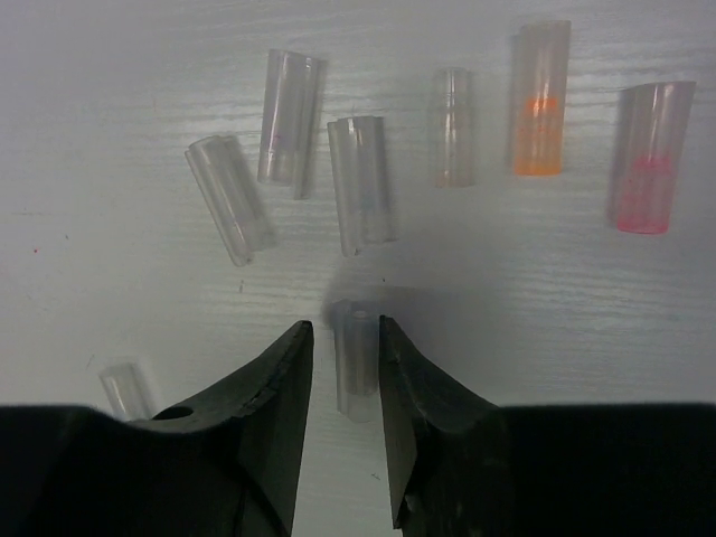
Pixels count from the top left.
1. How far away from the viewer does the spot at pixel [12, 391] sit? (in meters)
The spot at pixel [12, 391] sits about 0.206 meters away.
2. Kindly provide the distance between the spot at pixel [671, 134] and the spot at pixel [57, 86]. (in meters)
The distance is about 0.197 meters.
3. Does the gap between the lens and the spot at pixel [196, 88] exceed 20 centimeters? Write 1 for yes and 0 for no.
0
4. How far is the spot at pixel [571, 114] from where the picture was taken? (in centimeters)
Roughly 12.2 centimeters.
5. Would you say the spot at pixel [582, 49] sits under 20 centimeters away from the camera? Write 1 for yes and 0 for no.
1
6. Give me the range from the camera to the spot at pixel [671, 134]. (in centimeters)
The spot at pixel [671, 134] sits about 11.8 centimeters away.
